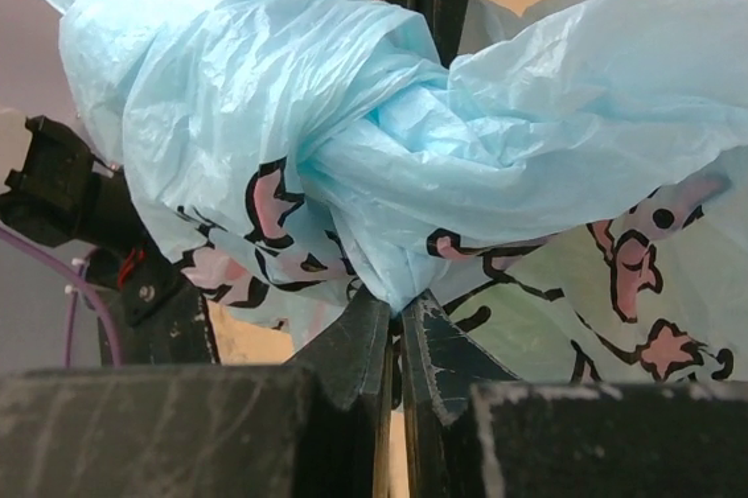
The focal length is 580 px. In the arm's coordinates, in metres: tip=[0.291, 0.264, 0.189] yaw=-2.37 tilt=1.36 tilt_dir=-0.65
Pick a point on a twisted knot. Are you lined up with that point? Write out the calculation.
Twisted knot: at (364, 148)
Where the gripper would land if it went straight down: (398, 290)
Gap right in the image ≈ 0.025 m, ignoring height (the point only appears left of the landing spot because of the viewpoint)
Gap up in the image ≈ 0.008 m
Image right, in the arm's axes = (cos(yaw), sin(yaw)) = (cos(-2.37), sin(-2.37)) = (-0.717, -0.697)
Image up, in the arm's axes = (-sin(yaw), cos(yaw)) = (0.697, -0.717)
Move = gap right × image right + gap up × image up = 0.025 × (-0.717, -0.697) + 0.008 × (0.697, -0.717) = (-0.012, -0.023) m
New position = tip + move = (0.291, 0.264) + (-0.012, -0.023) = (0.279, 0.241) m
Length of the move = √((-0.012)² + (-0.023)²) = 0.026 m
Lined up (within 0.02 m)? 0.026 ≥ 0.02, so no
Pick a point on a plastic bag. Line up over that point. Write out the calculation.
Plastic bag: at (575, 102)
Where the gripper would land if it went straight down: (398, 290)
Gap right in the image ≈ 0.061 m
Gap up in the image ≈ 0.014 m
Image right, in the arm's axes = (cos(yaw), sin(yaw)) = (cos(-2.37), sin(-2.37)) = (-0.717, -0.697)
Image up, in the arm's axes = (-sin(yaw), cos(yaw)) = (0.697, -0.717)
Move = gap right × image right + gap up × image up = 0.061 × (-0.717, -0.697) + 0.014 × (0.697, -0.717) = (-0.034, -0.053) m
New position = tip + move = (0.291, 0.264) + (-0.034, -0.053) = (0.257, 0.211) m
Length of the move = √((-0.034)² + (-0.053)²) = 0.063 m
Lined up to begin with (within 0.02 m)? 0.063 ≥ 0.02, so no
